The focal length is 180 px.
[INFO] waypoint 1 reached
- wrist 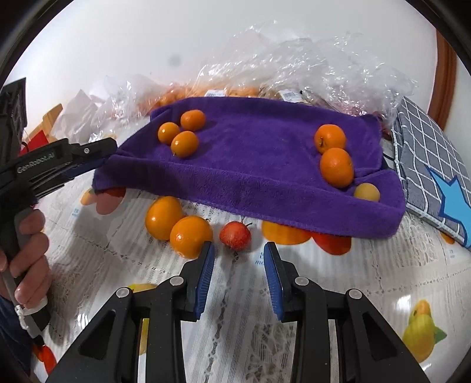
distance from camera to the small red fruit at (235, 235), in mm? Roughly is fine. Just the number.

127

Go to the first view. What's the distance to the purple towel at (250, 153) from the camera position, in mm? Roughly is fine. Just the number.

216

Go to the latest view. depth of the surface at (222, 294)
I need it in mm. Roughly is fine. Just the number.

115

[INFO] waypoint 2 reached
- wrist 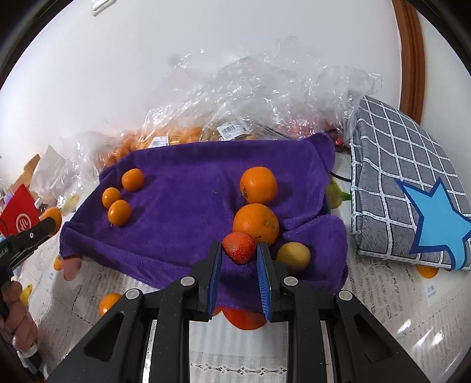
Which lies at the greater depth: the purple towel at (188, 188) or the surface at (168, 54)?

surface at (168, 54)

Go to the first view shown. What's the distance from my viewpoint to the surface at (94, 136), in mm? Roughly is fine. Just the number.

272

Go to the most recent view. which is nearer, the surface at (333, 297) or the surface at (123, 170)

surface at (333, 297)

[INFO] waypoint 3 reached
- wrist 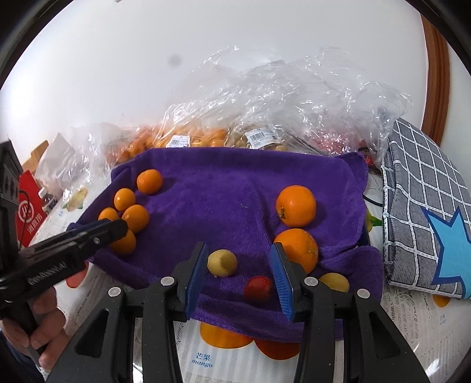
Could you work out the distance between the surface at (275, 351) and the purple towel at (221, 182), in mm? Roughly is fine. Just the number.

212

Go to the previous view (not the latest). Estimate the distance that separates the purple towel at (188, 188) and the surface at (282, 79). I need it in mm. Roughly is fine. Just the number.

237

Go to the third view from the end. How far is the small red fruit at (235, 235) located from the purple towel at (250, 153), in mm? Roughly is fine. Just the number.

122

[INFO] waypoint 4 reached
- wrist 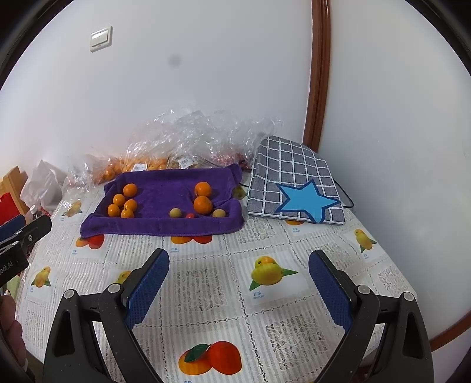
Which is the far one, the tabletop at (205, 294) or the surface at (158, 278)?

tabletop at (205, 294)

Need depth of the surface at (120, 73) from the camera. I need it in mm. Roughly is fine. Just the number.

406

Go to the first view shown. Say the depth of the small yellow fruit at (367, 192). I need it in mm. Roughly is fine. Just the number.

139

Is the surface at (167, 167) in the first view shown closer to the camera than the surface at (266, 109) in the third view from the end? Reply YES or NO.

YES

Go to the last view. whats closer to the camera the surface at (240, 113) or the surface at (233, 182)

surface at (233, 182)

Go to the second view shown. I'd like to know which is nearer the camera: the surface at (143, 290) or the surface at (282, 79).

surface at (143, 290)

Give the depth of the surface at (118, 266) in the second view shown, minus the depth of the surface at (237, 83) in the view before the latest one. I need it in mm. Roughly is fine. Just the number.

-159

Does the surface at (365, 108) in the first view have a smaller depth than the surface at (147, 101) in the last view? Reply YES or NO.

YES

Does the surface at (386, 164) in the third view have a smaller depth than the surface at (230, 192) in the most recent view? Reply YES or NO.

YES

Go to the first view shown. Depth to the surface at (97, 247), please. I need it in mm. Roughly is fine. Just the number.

138

